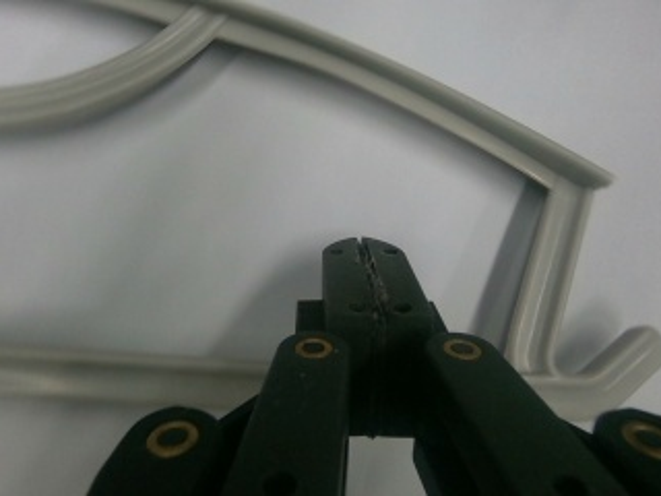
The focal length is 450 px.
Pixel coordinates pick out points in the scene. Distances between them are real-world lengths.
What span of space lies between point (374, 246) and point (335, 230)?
0.011m

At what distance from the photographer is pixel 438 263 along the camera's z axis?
4.24 inches

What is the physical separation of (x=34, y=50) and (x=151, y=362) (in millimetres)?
88

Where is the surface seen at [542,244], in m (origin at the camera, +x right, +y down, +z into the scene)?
(0.050, -0.001, 0.107)

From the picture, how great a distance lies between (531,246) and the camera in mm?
110

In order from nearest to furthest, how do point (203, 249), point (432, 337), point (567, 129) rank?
1. point (432, 337)
2. point (203, 249)
3. point (567, 129)

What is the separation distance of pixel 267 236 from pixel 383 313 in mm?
34

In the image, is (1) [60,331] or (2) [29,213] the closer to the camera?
(1) [60,331]

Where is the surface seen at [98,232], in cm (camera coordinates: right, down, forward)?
(-4.9, -0.3, 9.4)

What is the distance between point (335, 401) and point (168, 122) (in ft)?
0.235

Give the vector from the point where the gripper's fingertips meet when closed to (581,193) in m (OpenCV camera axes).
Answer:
(0.059, -0.022, 0.006)

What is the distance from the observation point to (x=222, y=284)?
96mm

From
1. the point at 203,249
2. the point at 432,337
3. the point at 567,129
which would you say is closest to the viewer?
the point at 432,337

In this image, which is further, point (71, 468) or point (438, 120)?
point (438, 120)

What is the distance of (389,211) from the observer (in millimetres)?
107

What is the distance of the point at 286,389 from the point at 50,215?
8.3 centimetres

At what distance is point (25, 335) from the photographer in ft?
0.290

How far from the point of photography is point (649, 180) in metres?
0.138

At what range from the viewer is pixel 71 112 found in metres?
0.096

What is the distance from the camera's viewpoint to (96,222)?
0.094 metres

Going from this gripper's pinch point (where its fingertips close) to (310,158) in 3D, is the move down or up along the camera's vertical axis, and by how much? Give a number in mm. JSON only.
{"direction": "up", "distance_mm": 29}

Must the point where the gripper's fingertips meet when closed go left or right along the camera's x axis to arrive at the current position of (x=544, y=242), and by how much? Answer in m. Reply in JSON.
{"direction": "right", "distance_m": 0.044}

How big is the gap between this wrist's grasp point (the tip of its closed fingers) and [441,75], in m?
0.063

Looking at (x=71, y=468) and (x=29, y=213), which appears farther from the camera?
(x=29, y=213)

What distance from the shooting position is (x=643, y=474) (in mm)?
53

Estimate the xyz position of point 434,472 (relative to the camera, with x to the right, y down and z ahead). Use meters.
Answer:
(0.016, 0.035, 0.070)

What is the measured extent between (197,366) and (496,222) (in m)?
0.077
